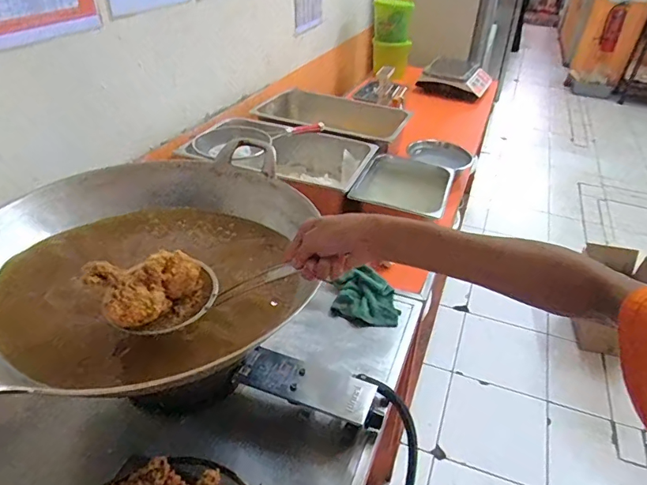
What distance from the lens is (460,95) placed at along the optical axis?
92.43 inches

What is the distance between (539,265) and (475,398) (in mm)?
1588

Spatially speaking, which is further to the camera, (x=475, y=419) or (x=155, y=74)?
(x=475, y=419)

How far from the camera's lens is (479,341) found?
6.181 feet

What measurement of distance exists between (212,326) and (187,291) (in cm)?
6.2

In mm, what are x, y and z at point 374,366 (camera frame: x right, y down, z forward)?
(103, 250, 920)

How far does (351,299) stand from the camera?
1.047 metres

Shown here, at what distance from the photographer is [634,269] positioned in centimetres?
217.6

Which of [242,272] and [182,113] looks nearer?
[242,272]

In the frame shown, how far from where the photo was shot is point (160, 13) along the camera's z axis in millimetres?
1216

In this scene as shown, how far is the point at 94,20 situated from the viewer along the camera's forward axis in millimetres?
1057

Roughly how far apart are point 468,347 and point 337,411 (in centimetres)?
128.4

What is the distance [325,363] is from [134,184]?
0.512 metres

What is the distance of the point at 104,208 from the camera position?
91.6cm

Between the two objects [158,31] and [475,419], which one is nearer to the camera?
[158,31]

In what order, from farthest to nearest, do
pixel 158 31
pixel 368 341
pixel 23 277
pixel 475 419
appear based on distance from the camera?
pixel 475 419 → pixel 158 31 → pixel 368 341 → pixel 23 277

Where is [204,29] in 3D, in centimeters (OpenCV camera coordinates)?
(-35.2, -63.4, 140.6)

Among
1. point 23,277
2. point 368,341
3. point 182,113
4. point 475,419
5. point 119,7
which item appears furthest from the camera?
point 475,419

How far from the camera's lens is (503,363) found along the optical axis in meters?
1.854

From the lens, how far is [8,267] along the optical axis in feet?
2.476

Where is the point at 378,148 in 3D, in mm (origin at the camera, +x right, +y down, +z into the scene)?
(174, -298, 1443)

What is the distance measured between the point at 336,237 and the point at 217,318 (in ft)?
0.864

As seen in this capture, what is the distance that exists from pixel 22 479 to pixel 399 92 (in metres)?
1.761
